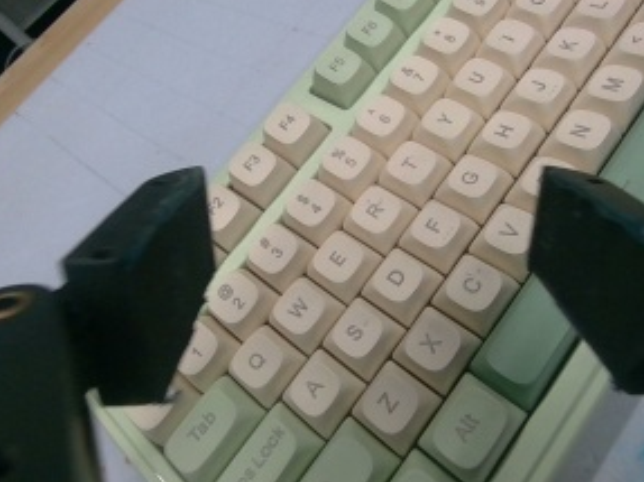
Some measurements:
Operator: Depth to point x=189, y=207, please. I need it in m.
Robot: 0.102
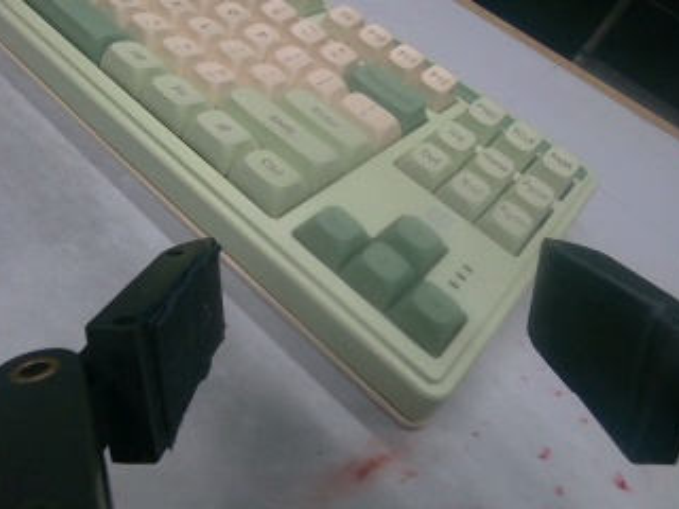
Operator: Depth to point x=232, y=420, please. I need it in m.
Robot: 0.125
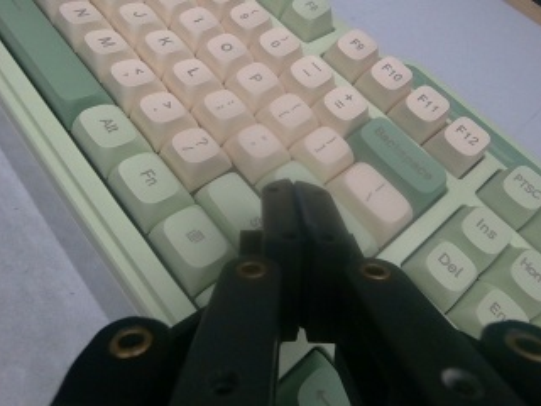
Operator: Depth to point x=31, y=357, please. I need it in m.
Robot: 0.102
